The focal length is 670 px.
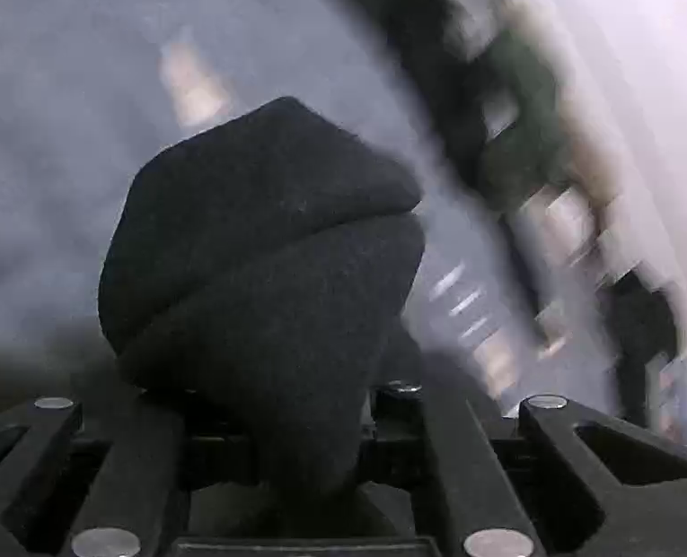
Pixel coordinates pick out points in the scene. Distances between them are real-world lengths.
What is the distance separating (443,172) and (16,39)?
581 millimetres

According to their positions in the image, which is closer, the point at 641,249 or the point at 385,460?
the point at 385,460

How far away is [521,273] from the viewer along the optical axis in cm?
88.7

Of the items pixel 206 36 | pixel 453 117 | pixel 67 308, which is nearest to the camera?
pixel 67 308

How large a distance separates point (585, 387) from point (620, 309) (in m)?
0.737

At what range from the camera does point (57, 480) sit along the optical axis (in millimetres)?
81

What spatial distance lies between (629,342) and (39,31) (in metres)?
1.500

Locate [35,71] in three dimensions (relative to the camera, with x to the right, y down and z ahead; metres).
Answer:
(-0.107, -0.070, 0.207)

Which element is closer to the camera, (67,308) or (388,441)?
(388,441)

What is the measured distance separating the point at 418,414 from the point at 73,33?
0.691ft

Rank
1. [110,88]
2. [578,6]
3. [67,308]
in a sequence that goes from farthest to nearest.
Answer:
[578,6], [110,88], [67,308]

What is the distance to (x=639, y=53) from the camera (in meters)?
1.639

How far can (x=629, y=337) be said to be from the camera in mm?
1499

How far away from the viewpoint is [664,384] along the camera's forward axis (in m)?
1.263

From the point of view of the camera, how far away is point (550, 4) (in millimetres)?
1650

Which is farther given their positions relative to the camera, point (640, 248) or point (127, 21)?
point (640, 248)

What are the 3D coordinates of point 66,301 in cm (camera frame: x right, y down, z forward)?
(-8.1, 0.8, 18.7)

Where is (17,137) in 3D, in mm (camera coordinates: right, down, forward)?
(-102, -42, 190)

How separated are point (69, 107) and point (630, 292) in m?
1.750

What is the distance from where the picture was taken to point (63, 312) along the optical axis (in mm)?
184

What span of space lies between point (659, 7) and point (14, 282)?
6.101 ft

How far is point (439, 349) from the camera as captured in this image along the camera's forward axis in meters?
0.476

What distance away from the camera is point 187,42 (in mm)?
316
